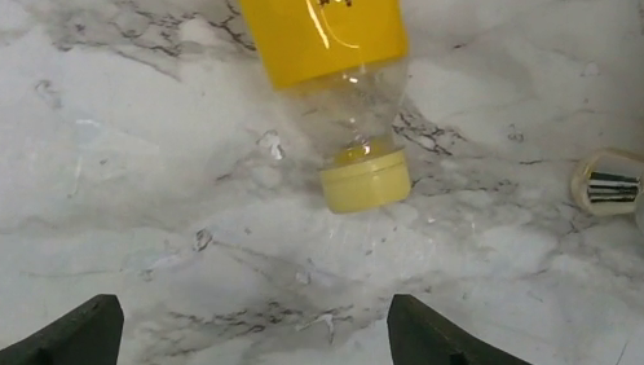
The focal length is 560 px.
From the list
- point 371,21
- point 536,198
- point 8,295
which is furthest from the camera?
point 536,198

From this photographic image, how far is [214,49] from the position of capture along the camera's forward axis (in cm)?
21.6

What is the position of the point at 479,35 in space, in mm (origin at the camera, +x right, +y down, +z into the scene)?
(61, -57, 233)

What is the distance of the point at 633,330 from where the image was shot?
23.7 cm

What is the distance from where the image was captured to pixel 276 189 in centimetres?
21.7

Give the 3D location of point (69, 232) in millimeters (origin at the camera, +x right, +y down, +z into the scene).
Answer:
(-96, 19, 204)

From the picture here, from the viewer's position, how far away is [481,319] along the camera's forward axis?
227 millimetres

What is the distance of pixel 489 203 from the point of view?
0.23 m

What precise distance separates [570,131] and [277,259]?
12.9cm

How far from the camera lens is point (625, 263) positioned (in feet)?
0.78

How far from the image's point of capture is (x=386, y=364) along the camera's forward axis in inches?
8.67

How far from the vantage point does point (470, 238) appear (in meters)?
0.23

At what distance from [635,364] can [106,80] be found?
0.24m

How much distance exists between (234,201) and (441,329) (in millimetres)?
121

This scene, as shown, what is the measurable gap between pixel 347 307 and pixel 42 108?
5.47 inches

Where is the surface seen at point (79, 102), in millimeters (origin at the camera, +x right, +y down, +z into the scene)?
(-91, -30, 208)

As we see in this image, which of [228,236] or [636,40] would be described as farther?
[636,40]

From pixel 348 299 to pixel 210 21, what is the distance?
0.392ft

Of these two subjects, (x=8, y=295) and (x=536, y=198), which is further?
(x=536, y=198)

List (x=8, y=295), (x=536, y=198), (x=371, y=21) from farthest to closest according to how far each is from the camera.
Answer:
(x=536, y=198), (x=8, y=295), (x=371, y=21)

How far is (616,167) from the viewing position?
0.22 m

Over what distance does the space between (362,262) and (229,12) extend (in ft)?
0.36

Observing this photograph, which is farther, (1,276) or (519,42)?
(519,42)
